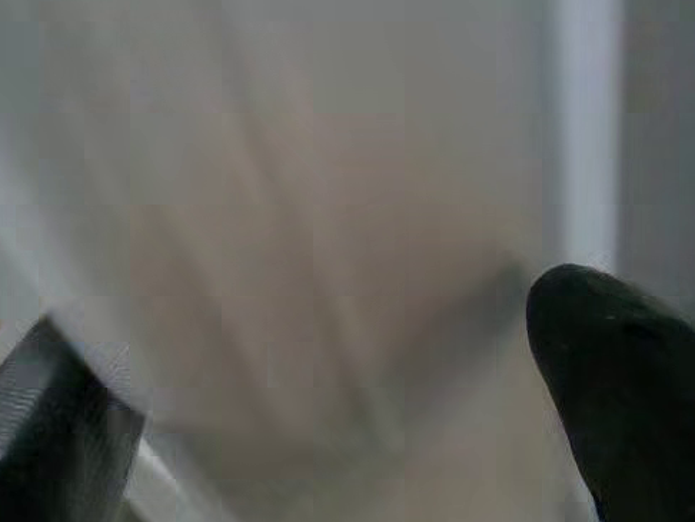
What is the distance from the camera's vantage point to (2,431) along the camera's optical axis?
0.058 m

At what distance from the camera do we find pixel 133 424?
70 millimetres

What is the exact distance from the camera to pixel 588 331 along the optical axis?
8.3 cm

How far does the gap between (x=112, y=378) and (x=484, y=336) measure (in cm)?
6.1

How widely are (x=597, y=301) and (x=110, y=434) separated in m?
0.069

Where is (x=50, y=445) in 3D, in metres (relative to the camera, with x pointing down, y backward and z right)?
(0.019, -0.060, -0.031)

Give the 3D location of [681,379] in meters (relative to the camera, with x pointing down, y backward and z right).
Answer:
(0.014, -0.069, 0.038)

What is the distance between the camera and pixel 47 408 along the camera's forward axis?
6.1cm

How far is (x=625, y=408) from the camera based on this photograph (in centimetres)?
7.3

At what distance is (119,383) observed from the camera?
0.220ft

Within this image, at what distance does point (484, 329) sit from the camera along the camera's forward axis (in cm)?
10.1

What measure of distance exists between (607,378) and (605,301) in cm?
1.3

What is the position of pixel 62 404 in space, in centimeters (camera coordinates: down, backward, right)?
(1.6, -6.3, -3.2)

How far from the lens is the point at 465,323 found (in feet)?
0.325

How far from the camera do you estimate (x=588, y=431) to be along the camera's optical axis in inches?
3.11
